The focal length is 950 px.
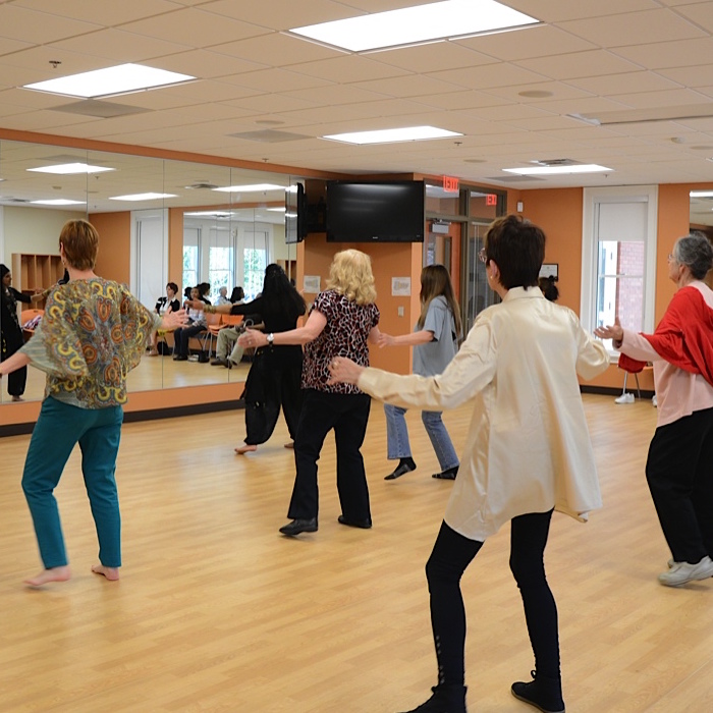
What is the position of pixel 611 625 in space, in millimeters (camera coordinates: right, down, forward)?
(1068, 1128, 3980)

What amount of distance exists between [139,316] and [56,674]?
1617 millimetres

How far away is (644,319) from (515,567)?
11049 millimetres

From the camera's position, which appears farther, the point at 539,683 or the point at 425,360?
the point at 425,360

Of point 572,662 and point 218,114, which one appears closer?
point 572,662

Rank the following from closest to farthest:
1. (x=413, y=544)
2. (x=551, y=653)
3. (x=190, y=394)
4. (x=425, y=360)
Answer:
(x=551, y=653) < (x=413, y=544) < (x=425, y=360) < (x=190, y=394)

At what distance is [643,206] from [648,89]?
6.85 m

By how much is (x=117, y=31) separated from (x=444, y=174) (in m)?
7.53

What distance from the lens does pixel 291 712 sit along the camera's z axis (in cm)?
310

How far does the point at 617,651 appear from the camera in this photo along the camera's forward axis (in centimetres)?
368

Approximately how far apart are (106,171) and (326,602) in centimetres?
662

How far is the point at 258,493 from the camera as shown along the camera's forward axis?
6.42 meters

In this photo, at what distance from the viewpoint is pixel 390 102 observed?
732 cm

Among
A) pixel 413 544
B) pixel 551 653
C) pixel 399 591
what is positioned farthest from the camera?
pixel 413 544

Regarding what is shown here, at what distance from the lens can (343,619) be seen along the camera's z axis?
401cm

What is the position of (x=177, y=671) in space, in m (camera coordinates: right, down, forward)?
(-0.64, 1.13, 3.41)

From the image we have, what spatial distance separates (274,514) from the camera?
19.1 ft

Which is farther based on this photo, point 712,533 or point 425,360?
point 425,360

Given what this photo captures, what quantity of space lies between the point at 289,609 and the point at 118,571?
946mm

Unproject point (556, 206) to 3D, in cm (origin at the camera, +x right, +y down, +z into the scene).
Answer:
(294, -221, 1396)

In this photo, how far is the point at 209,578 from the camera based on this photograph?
455 cm

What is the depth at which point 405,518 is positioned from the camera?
19.0 feet

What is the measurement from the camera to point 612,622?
158 inches
